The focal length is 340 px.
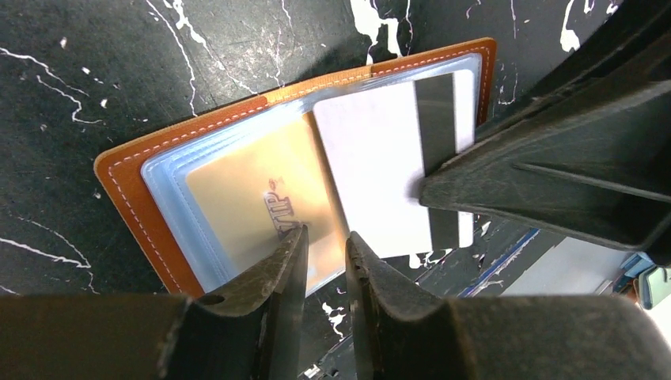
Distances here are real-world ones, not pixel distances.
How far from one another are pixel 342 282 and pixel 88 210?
0.423 feet

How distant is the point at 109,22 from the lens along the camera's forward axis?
9.0 centimetres

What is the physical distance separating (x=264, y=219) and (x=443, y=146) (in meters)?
0.074

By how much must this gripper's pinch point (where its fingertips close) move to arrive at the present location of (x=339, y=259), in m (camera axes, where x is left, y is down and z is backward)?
(-0.007, 0.015, -0.021)

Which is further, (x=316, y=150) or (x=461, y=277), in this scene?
(x=461, y=277)

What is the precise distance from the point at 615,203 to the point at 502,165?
4.6cm

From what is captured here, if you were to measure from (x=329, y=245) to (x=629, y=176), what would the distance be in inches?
4.58

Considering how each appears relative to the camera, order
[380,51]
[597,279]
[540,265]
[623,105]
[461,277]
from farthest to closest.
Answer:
[597,279] > [540,265] > [461,277] > [380,51] > [623,105]

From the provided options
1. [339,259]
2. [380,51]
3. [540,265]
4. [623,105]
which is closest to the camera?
[623,105]

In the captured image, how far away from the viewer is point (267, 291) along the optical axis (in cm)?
7.9

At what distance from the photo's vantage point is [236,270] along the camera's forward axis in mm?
137

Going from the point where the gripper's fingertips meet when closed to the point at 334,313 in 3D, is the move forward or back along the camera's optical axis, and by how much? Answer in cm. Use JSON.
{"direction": "forward", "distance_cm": 5.4}

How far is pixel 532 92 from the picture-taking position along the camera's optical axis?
12.4 centimetres

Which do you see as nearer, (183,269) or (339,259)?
(183,269)

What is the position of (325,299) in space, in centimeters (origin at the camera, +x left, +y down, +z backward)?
(0.2, 6.0, -19.3)

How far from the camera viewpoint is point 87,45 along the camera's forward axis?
90mm

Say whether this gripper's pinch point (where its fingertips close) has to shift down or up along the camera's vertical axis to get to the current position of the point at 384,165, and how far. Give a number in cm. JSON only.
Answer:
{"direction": "up", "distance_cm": 2.9}

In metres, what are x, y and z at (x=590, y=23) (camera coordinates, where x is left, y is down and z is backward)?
(-0.168, -0.109, -0.218)

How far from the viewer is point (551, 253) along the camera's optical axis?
37.8 centimetres

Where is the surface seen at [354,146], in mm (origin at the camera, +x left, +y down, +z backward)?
(-10, -18, -132)

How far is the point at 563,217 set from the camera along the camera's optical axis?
0.129m

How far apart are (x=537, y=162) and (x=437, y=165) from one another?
34mm

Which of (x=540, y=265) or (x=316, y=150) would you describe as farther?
(x=540, y=265)

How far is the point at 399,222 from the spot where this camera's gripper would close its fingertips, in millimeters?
34

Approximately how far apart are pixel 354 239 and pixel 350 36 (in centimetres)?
7.7

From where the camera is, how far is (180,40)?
10.1 cm

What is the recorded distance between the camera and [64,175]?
100 mm
